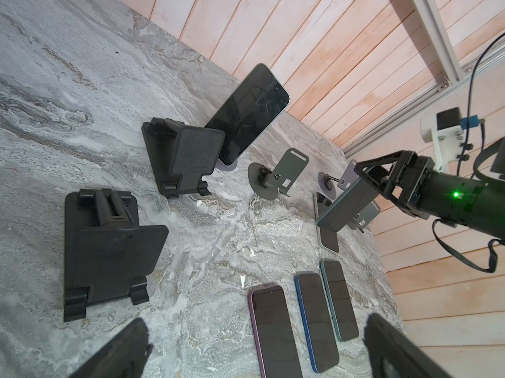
Input: Which of the image's two halves, left or right, should you print if you want the phone stand at (112, 248) in the print?
Output: left
Input: If the frame stays fixed, which way must the picture move to put the phone stand at (112, 248) in the centre, right or left?
Output: right
